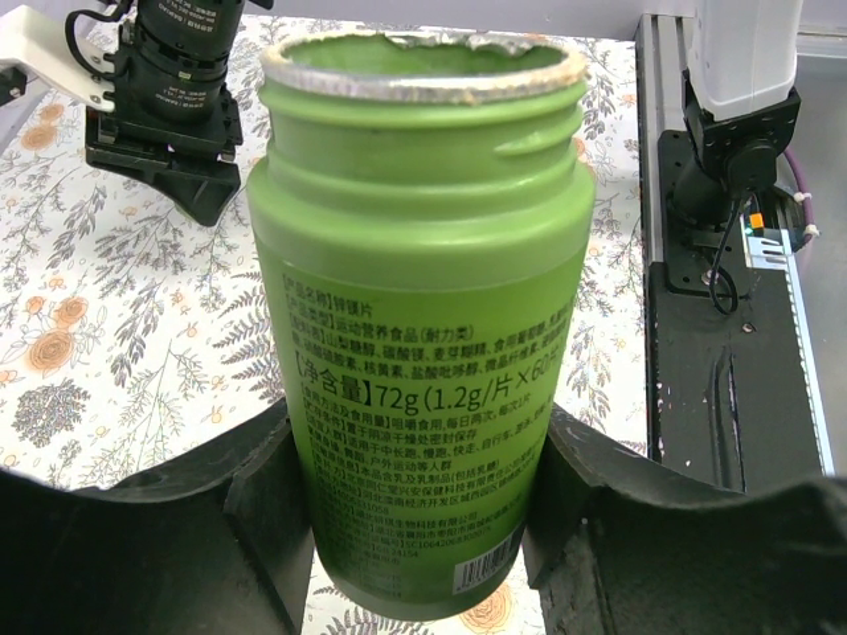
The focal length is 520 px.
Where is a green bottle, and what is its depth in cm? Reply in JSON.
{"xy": [421, 191], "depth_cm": 5.6}
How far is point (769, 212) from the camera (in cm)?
50.6
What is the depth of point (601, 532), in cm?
7.1
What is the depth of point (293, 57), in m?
0.068
